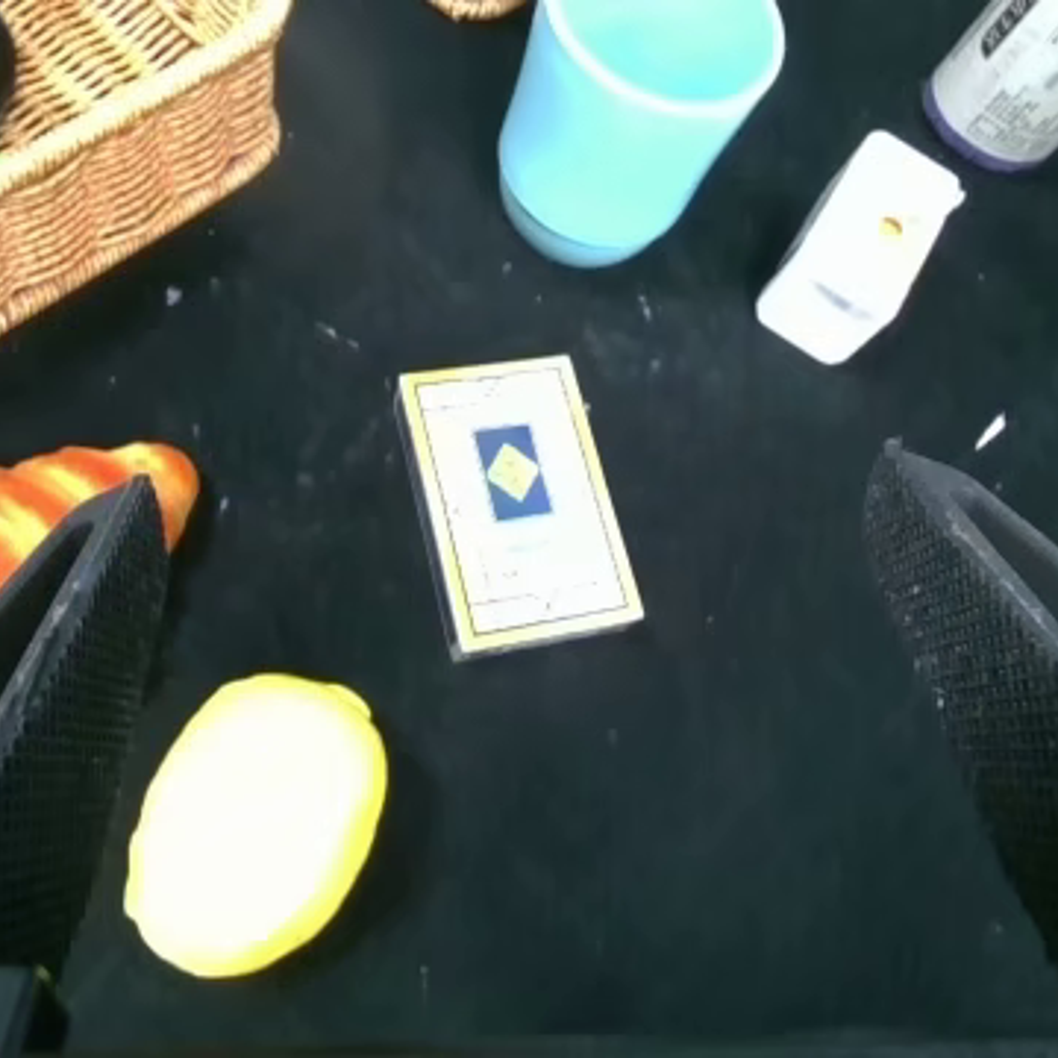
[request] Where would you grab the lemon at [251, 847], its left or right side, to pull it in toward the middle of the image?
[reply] right
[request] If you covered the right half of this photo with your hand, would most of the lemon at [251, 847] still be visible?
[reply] yes
